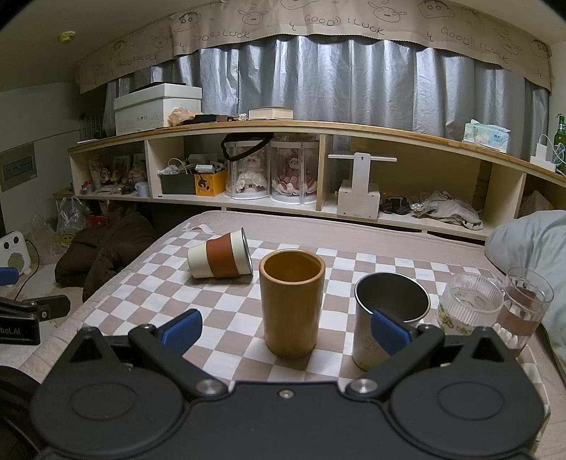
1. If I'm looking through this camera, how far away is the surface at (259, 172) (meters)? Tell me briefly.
0.939 metres from the camera.
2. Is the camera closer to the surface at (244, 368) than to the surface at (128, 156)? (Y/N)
Y
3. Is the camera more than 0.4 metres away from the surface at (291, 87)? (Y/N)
Y
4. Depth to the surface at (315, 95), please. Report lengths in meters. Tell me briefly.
About 0.968 metres.
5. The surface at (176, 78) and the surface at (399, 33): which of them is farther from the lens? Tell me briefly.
Probably the surface at (176, 78).
